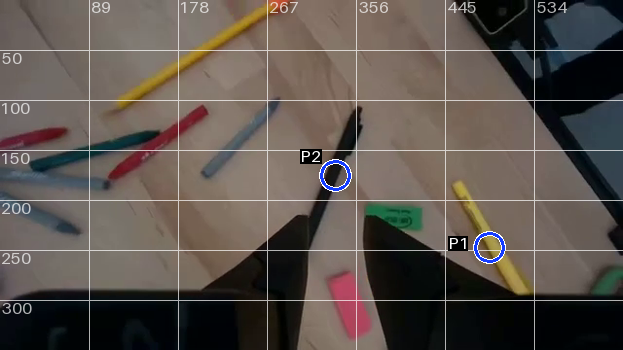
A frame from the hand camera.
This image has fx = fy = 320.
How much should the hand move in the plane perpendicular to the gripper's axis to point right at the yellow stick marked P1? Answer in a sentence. Move 0.14m right and 0.10m down to align with the yellow stick marked P1.
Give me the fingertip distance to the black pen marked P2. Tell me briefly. That's about 0.15m.
